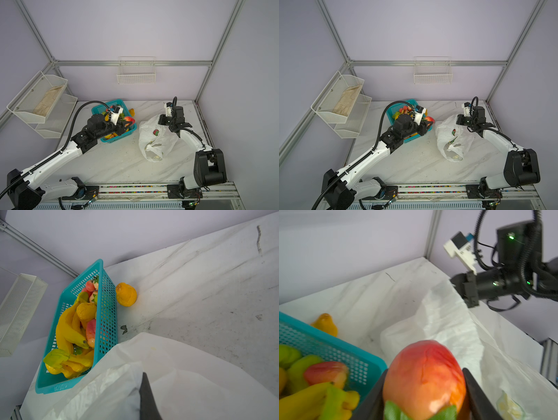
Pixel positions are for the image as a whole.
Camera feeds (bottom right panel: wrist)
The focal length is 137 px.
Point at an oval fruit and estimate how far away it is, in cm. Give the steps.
Location: (424, 379)
Endpoints: (392, 361), (462, 403)
Size in the image = sqrt((462 - 392)**2 + (403 - 361)**2) = 82 px
Actual size ~ 4.0 cm
Distance from the camera = focal length * actual size / size in the image = 137 * 4.0 / 82 = 6.7 cm
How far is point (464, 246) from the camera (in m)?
0.29
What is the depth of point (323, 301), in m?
0.45
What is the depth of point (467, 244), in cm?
29.2
